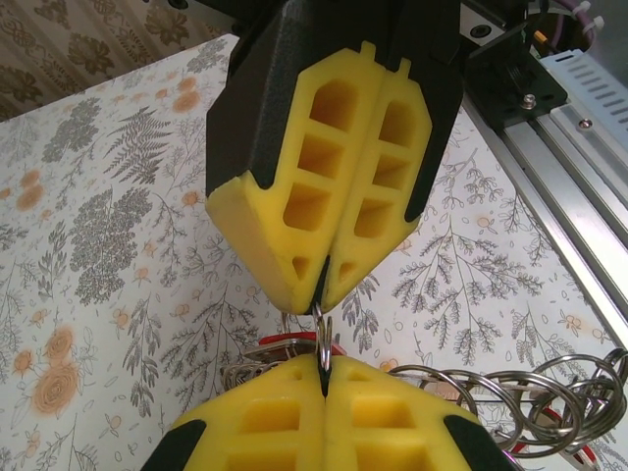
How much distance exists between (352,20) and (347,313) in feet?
0.80

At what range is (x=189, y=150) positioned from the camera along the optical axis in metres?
0.46

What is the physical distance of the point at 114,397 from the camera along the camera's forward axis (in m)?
0.32

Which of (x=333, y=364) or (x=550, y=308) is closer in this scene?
(x=333, y=364)

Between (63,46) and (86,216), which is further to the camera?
(63,46)

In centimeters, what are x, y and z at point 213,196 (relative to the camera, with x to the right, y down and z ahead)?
(-2.7, -1.0, 9.9)

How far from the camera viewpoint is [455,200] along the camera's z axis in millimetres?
326

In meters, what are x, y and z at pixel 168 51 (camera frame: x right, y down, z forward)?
(-0.252, -0.312, 0.640)

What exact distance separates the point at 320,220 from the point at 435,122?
4.0 cm

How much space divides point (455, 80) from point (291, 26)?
47 mm

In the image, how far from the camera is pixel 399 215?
0.10 meters

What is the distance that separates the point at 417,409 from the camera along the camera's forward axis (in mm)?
66

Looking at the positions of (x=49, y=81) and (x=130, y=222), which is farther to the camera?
(x=49, y=81)

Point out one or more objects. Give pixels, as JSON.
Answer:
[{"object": "small split ring", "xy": [325, 334]}]

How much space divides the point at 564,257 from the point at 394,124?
0.24 metres

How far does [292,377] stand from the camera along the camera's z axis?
0.08 m

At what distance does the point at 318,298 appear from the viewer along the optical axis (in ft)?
0.32

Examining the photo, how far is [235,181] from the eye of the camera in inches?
3.31
